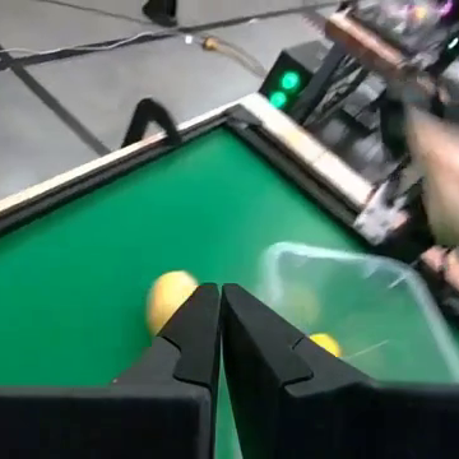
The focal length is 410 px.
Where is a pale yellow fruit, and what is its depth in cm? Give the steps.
Position in the image: (175, 286)
Edges: (147, 318), (186, 273)
Span in the image = sqrt((186 - 147)**2 + (318 - 273)**2) = 60 px
True span ~ 6.5 cm
Depth = focal length * true span / span in the image = 410 * 6.5 / 60 = 44.4 cm
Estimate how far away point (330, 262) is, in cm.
40.0
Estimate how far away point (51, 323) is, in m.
0.412
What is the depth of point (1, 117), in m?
1.747
